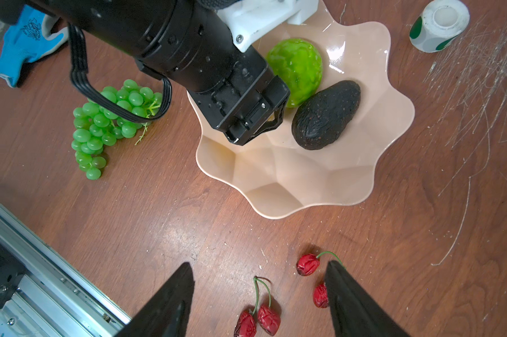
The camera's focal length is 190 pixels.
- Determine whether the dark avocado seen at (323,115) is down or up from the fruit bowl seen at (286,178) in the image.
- Up
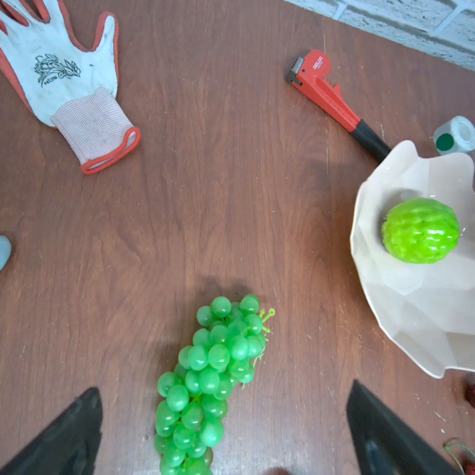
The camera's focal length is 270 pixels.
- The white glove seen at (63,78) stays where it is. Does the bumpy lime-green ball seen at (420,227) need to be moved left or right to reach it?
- Left
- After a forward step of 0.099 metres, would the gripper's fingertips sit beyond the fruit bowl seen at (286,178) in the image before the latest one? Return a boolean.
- False
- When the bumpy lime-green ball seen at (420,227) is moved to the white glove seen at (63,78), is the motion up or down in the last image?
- Up
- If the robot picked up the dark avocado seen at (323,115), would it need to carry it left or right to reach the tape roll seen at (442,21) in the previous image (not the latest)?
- Right
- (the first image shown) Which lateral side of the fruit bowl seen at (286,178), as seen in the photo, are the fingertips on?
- Left
